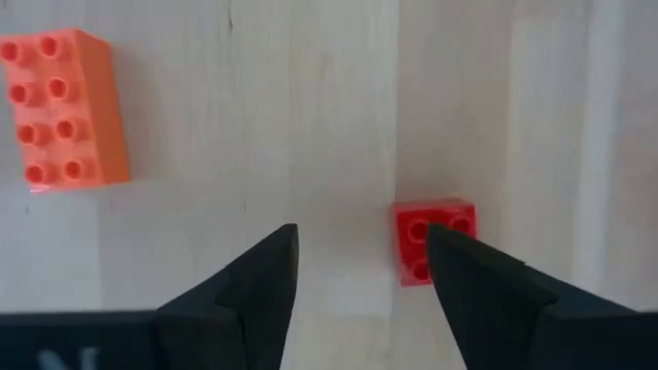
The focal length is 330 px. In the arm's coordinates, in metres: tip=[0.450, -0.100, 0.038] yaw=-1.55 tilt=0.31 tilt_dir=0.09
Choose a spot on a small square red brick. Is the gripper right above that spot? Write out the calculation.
Small square red brick: pixel (413, 250)
Where the gripper would land: (352, 220)
Offset right in the picture ≈ 0.022 m
Offset up in the picture ≈ -0.007 m
Picture right, in the arm's axes = (cos(yaw), sin(yaw)) = (cos(-1.55), sin(-1.55)) = (0.021, -1.000)
Picture up, in the arm's axes = (-sin(yaw), cos(yaw)) = (1.000, 0.021)
Move = offset right * picture right + offset up * picture up = 0.022 * (0.021, -1.000) + (-0.007) * (1.000, 0.021) = (-0.007, -0.022) m
New position = tip + move = (0.450, -0.100) + (-0.007, -0.022) = (0.443, -0.122) m
Distance to move = sqrt((-0.007)^2 + (-0.022)^2) = 0.023 m
Lined up (within 0.02 m)? 0.023 >= 0.02, so no
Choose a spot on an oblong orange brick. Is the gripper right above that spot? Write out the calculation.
Oblong orange brick: pixel (63, 108)
Where the gripper would land: (352, 220)
Offset right in the picture ≈ -0.119 m
Offset up in the picture ≈ 0.048 m
Picture right, in the arm's axes = (cos(yaw), sin(yaw)) = (cos(-1.55), sin(-1.55)) = (0.021, -1.000)
Picture up, in the arm's axes = (-sin(yaw), cos(yaw)) = (1.000, 0.021)
Move = offset right * picture right + offset up * picture up = -0.119 * (0.021, -1.000) + 0.048 * (1.000, 0.021) = (0.046, 0.120) m
New position = tip + move = (0.450, -0.100) + (0.046, 0.120) = (0.496, 0.020) m
Distance to move = sqrt(0.046^2 + 0.120^2) = 0.129 m
Lined up (within 0.02 m)? 0.129 >= 0.02, so no
